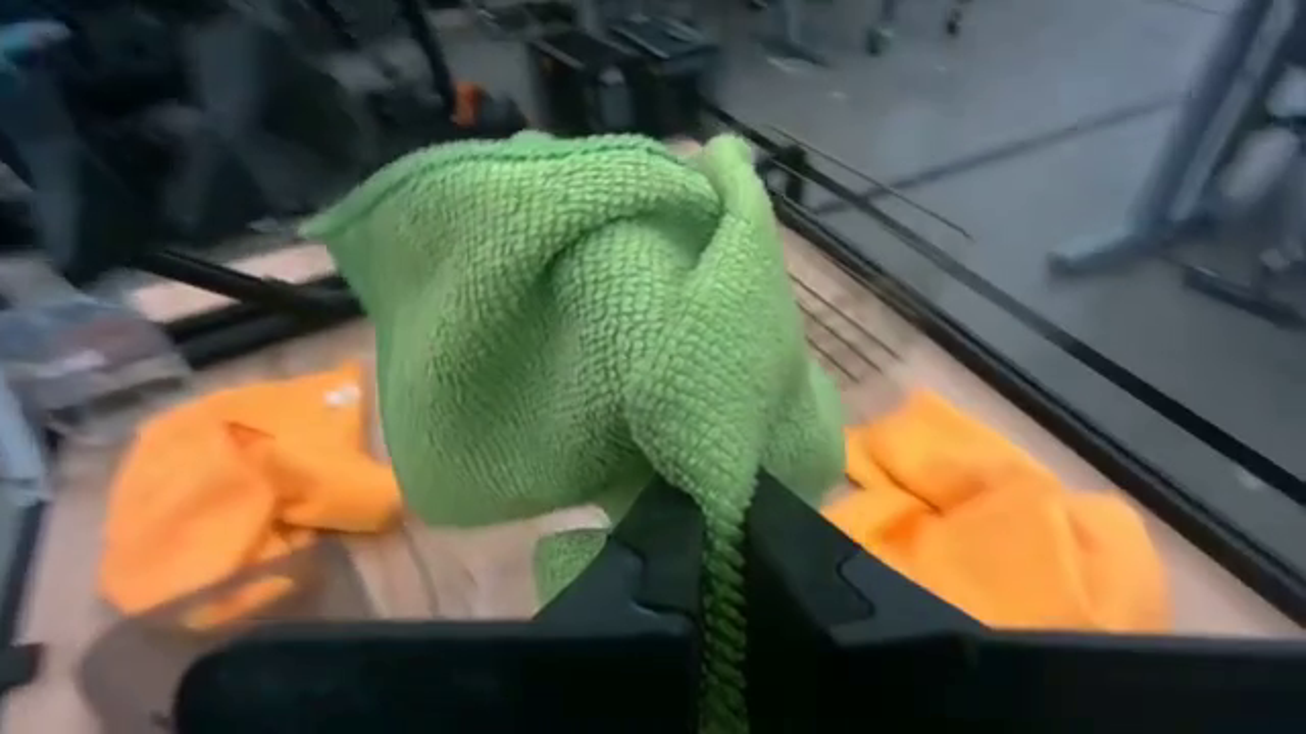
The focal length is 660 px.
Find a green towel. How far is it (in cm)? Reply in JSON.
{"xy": [560, 264], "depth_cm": 10.4}
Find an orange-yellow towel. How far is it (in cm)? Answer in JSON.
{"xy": [252, 472], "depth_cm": 46.1}
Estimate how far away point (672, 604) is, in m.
0.060
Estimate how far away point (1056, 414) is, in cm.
50.5
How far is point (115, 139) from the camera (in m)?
0.211
